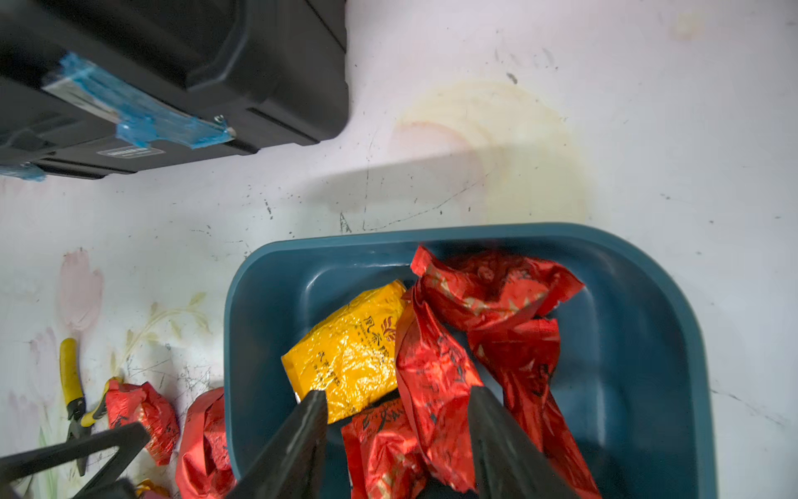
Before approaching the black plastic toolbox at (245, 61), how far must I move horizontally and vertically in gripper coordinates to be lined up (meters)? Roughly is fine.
left by 0.07 m, then up by 0.10 m
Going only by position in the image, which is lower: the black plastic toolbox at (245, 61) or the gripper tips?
the gripper tips
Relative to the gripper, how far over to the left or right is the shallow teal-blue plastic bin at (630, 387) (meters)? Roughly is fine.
right by 0.13 m
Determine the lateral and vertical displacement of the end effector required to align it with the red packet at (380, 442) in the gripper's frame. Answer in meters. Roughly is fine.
left by 0.01 m, then down by 0.09 m
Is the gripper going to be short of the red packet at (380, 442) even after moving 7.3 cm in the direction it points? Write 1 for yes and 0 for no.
0
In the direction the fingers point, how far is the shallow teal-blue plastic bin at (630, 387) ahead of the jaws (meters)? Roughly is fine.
0.04 m
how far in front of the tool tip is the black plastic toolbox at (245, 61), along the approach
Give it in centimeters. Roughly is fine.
8 cm
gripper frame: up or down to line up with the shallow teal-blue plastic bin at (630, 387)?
down
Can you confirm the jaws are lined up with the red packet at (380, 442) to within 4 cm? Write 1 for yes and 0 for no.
0
